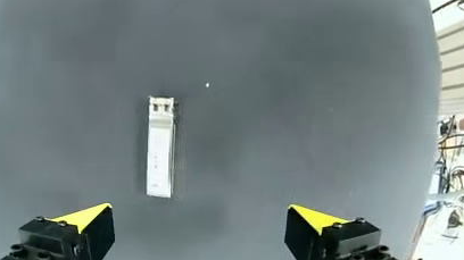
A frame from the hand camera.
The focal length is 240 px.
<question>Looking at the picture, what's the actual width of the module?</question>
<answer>Around 1.5 cm</answer>
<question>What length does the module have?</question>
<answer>Around 5.6 cm</answer>
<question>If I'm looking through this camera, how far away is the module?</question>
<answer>Around 12.9 cm</answer>
